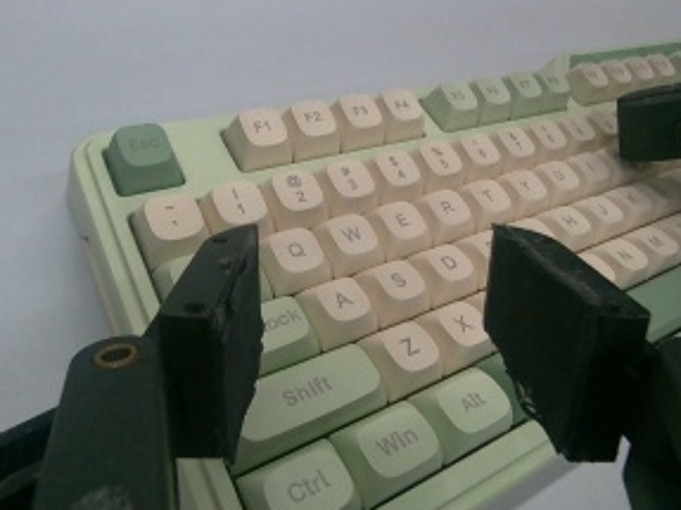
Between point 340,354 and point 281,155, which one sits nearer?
point 340,354

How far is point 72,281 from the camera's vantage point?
0.15 meters

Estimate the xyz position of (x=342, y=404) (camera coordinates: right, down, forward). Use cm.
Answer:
(0.0, 3.4, 11.6)

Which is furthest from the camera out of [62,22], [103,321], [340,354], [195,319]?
[62,22]

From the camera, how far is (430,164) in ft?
0.57

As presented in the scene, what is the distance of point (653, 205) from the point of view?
0.20 m

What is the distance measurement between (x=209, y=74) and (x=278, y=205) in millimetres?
126

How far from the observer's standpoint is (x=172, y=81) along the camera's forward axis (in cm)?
23.1

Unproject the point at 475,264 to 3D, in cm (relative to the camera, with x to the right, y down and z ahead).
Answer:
(4.0, 0.3, 15.6)

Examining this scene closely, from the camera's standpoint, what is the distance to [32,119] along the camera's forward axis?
19.5cm

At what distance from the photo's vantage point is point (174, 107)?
0.22 metres

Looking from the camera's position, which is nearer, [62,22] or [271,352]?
[271,352]

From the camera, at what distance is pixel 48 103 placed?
20.3 cm

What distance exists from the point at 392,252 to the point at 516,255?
0.07 meters

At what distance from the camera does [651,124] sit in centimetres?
19.3

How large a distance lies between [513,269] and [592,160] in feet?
0.46

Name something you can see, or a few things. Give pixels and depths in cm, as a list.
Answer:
- Esc key (141, 157): 14.1 cm

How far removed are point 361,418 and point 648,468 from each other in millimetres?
66
